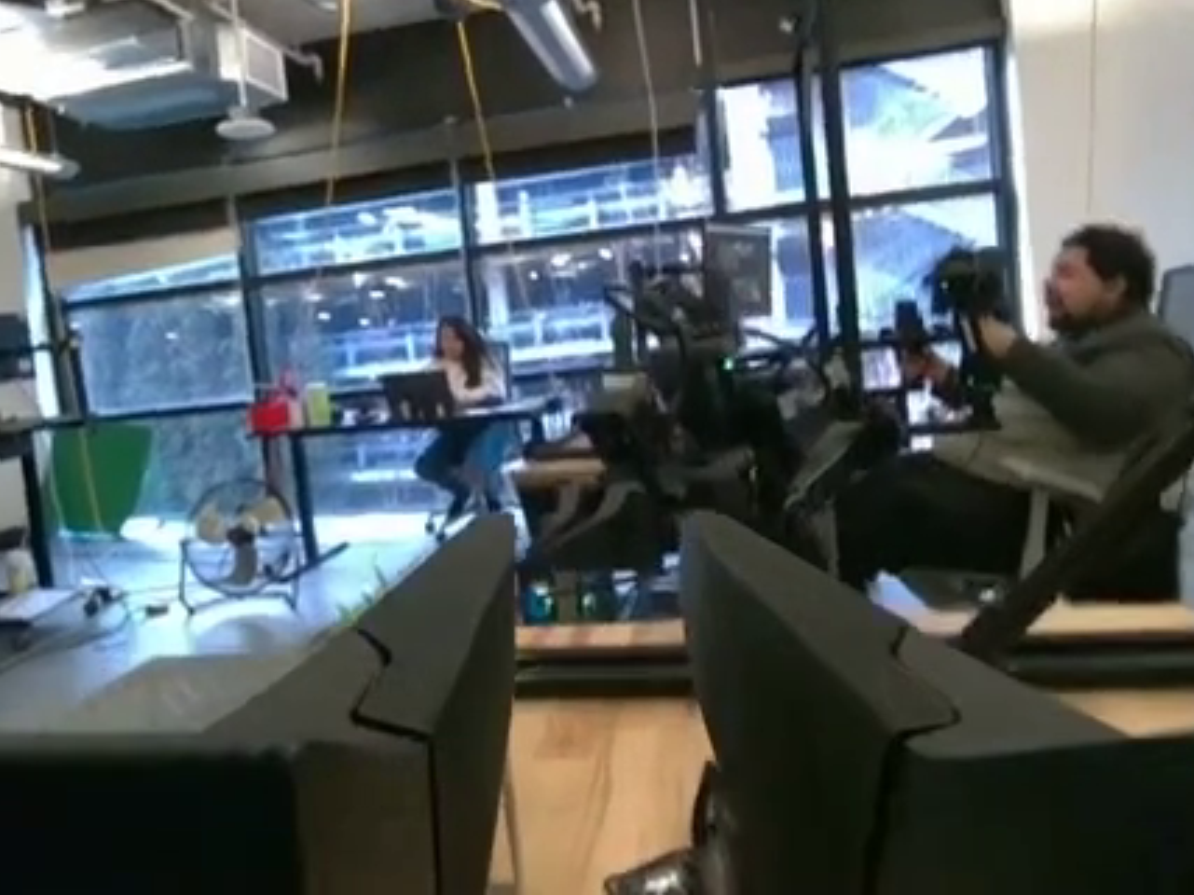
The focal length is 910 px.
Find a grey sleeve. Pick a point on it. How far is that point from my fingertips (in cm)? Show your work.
Where the fingertips would meet: at (604, 558), depth ≈ 11.0 cm
Grey sleeve: at (1108, 395), depth ≈ 177.9 cm
Ahead = object depth − fingertip depth = 177.9 − 11.0 = 166.9 cm
Right of the fingertips ≈ 115.5 cm
Down from the fingertips ≈ -2.8 cm
Distance = √(ahead² + right² + down²) = √(166.9² + 115.5² + (-2.8)²) = 203.0 cm
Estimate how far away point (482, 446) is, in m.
4.406
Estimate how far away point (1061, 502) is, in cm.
187.4
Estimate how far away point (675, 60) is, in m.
4.155
